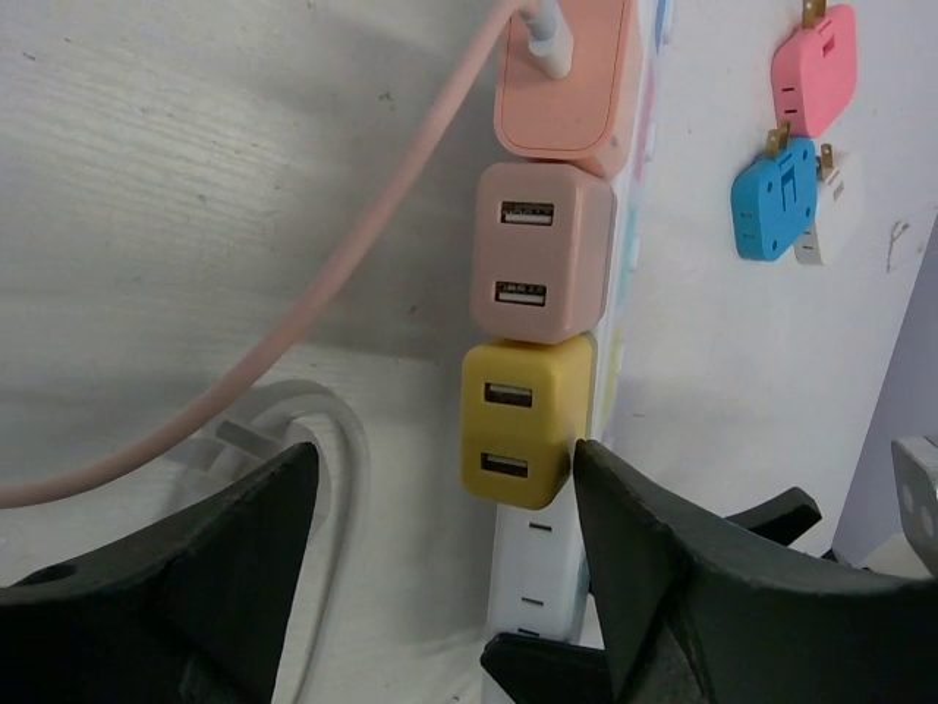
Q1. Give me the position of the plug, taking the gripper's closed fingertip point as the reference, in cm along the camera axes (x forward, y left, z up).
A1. -0.7, -2.0, 0.7

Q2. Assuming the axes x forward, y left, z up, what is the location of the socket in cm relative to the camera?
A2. 19.5, -1.8, -7.6

